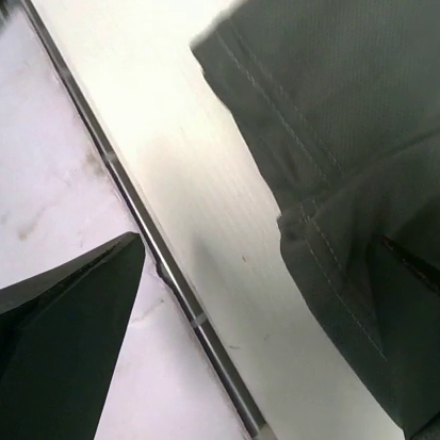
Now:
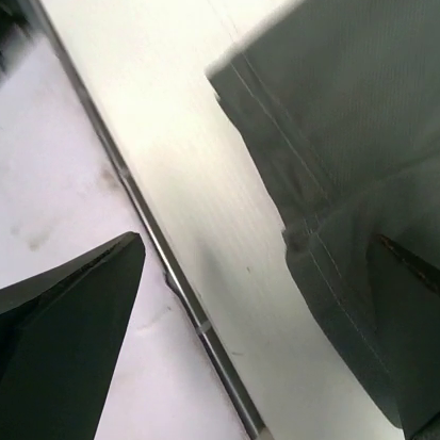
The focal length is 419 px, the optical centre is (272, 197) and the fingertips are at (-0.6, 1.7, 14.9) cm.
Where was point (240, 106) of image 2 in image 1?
[227, 81]
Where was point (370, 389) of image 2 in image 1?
[372, 388]
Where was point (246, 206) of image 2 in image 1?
[240, 191]
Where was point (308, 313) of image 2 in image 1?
[305, 306]
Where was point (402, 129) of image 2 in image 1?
[409, 100]
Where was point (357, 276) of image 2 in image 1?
[358, 266]
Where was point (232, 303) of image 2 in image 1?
[228, 294]
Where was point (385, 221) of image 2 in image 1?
[390, 205]
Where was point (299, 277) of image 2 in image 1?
[296, 268]
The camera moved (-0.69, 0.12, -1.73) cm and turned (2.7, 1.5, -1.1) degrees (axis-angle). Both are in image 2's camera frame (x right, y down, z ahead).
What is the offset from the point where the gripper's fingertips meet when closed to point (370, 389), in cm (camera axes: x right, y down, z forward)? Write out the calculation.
Same point in image 1: (372, 388)
Lens distortion: small
Without the rotation = (372, 388) rotated by (-2.7, -1.5, 1.1) degrees = (359, 413)
Parallax in y = 413 - 389 = 24 px
Pixels from centre = 413 - 197 = 216 px
Depth = (focal length * move down - pixels from centre * move ahead) / parallax = (419 * 0.12 - 216 * (-1.73)) / 24 = (50.28 - (-373.68)) / 24 = 423.96 / 24 = 17.7 cm
Right of the camera = (x - centre x) * depth / focal length = (370 - 272) * 17.7 / 419 = 4.1 cm
Down from the camera = (y - centre y) * depth / focal length = (389 - 197) * 17.7 / 419 = 8.1 cm
Offset = (right, down, depth) - fingertips = (4.1, 8.1, 17.7) - (-0.6, 1.7, 14.9) = (4.7, 6.4, 2.8) cm
Between the fingers? no
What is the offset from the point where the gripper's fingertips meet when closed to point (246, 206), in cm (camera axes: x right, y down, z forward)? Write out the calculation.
Same point in image 1: (240, 191)
Lens distortion: small
Without the rotation = (240, 191) rotated by (-2.7, -1.5, 1.1) degrees = (229, 210)
Parallax in x = 229 - 246 = -17 px
Pixels from centre = 229 - 272 = -43 px
Depth = (focal length * move right - pixels from centre * move ahead) / parallax = (419 * (-0.69) - (-43) * (-1.73)) / (-17) = (-289.11 - 74.39) / (-17) = -363.5 / (-17) = 21.4 cm
Right of the camera = (x - centre x) * depth / focal length = (246 - 272) * 21.4 / 419 = -1.3 cm
Down from the camera = (y - centre y) * depth / focal length = (206 - 197) * 21.4 / 419 = 0.5 cm
Offset = (right, down, depth) - fingertips = (-1.3, 0.5, 21.4) - (-0.6, 1.7, 14.9) = (-0.7, -1.2, 6.5) cm
Between the fingers? no
